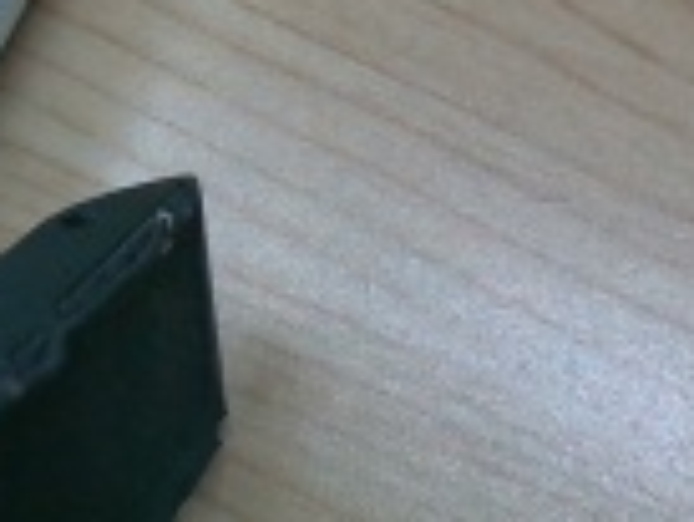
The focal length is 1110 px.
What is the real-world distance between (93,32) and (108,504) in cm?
6.6

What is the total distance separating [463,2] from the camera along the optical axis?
12.0 centimetres

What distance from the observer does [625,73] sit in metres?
0.112

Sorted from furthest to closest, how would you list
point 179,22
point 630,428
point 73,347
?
1. point 179,22
2. point 630,428
3. point 73,347

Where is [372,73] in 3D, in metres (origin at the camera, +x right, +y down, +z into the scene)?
(0.003, -0.020, 0.118)

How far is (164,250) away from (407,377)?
32 mm

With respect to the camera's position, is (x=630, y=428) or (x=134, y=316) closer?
(x=134, y=316)

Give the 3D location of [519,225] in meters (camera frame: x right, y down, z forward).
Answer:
(0.017, -0.003, 0.108)

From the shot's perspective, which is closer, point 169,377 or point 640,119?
point 169,377

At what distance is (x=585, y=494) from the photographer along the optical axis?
9.7 centimetres

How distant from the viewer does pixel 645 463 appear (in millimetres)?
96

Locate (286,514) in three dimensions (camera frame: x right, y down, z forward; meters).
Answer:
(-0.005, 0.022, 0.102)

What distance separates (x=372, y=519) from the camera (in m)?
0.100

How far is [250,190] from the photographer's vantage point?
0.116 meters

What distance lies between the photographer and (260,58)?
0.399 ft

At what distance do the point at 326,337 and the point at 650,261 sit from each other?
0.032 meters

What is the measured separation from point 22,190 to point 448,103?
0.144ft

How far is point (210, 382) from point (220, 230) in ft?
0.082

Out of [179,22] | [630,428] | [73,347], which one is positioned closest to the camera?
[73,347]

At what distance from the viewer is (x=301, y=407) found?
0.347 ft

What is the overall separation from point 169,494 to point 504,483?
0.029 m

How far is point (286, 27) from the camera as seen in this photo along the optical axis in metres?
0.123

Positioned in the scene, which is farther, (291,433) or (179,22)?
(179,22)
